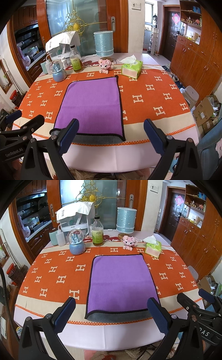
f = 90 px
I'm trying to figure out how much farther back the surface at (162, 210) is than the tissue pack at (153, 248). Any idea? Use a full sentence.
The front-to-back separation from the tissue pack at (153, 248) back to the surface at (162, 210) is 1571 millimeters.
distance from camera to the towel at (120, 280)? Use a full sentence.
In camera coordinates, the towel at (120, 280) has a depth of 366 millimeters.
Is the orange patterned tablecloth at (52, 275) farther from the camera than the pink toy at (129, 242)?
Nope.
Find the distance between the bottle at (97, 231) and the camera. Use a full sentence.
The bottle at (97, 231) lies at roughly 459 millimeters from the camera.
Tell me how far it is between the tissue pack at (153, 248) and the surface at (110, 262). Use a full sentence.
The distance of the tissue pack at (153, 248) from the surface at (110, 262) is about 282 millimeters.
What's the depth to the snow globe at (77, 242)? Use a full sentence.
The snow globe at (77, 242) lies at roughly 441 millimeters from the camera.
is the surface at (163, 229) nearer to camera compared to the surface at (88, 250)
Nope.
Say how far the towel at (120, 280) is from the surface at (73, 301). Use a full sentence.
In the real scene, the towel at (120, 280) and the surface at (73, 301) are separated by 279 millimeters, point to point.
